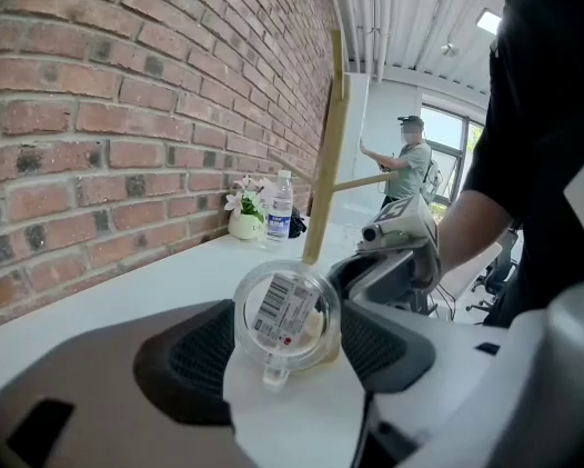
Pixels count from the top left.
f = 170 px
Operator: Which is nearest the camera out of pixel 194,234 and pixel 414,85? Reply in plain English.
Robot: Comparing how far pixel 194,234 and pixel 414,85 are from the camera, the nearer is pixel 194,234.
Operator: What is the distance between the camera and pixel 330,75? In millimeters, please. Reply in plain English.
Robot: Measured from the camera, pixel 330,75 is 1060 millimeters away.
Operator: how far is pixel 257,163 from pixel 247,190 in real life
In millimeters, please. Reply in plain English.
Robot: Measured point to point, pixel 247,190 and pixel 257,163 are 186 millimeters apart.
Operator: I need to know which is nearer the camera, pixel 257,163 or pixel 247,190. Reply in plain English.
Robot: Of pixel 257,163 and pixel 247,190, the lower depth value goes to pixel 247,190.
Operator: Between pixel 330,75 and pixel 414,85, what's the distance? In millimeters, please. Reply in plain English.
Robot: Measured in 3D, the distance from pixel 330,75 to pixel 414,85 is 1961 millimeters.
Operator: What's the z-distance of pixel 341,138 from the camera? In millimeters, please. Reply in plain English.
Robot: Pixel 341,138 lies at roughly 154 millimeters from the camera.
